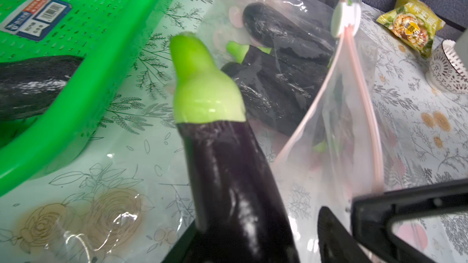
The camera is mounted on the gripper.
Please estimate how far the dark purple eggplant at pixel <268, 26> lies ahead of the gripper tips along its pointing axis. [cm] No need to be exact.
20 cm

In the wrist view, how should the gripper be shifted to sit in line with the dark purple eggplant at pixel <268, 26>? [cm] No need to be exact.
Right by 1 cm; up by 6 cm

